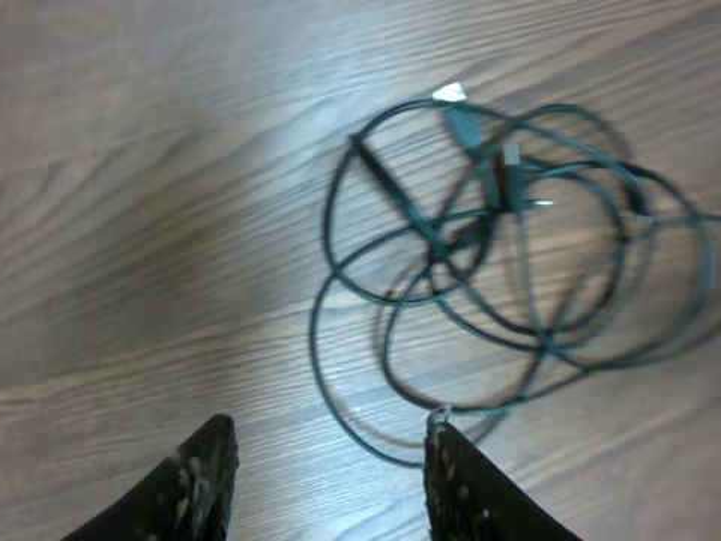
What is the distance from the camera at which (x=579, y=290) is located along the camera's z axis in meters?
0.350

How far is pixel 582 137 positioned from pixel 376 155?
13.9 centimetres

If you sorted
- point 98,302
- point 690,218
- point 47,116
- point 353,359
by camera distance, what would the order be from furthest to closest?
point 690,218 > point 353,359 > point 98,302 > point 47,116

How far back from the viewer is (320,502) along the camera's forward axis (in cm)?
34.8

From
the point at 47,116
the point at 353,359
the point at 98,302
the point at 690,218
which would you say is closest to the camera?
the point at 47,116

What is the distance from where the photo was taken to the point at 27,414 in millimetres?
298

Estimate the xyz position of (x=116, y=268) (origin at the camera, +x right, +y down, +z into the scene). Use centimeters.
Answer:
(-14.9, -0.1, 29.1)

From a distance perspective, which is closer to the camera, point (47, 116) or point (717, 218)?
point (47, 116)

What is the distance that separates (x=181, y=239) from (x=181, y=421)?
121mm

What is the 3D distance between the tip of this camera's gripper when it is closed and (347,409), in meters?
0.250

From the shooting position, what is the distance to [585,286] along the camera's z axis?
35.1cm

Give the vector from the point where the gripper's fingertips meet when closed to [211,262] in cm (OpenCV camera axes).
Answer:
(-8.8, -3.9, 20.5)

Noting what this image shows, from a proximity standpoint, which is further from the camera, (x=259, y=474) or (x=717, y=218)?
(x=717, y=218)

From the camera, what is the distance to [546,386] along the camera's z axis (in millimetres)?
362

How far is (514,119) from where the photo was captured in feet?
1.040

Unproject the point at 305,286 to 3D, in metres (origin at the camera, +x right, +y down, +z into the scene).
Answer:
(-0.036, 0.010, 0.314)

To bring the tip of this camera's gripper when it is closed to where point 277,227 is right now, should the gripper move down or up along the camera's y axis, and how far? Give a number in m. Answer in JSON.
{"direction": "up", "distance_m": 0.061}

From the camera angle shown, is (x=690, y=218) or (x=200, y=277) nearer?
(x=200, y=277)

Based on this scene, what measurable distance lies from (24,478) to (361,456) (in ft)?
0.733

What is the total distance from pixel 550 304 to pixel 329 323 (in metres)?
0.156

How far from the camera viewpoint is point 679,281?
36.4cm

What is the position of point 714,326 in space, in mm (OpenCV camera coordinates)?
(266, 43, 377)

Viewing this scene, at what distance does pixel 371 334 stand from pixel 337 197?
0.094 meters

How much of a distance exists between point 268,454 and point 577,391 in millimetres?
230

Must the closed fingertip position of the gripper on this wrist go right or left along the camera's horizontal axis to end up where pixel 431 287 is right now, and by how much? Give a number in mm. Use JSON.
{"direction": "right", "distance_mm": 53}

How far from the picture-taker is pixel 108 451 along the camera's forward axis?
312 mm

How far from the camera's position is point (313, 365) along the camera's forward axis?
325mm
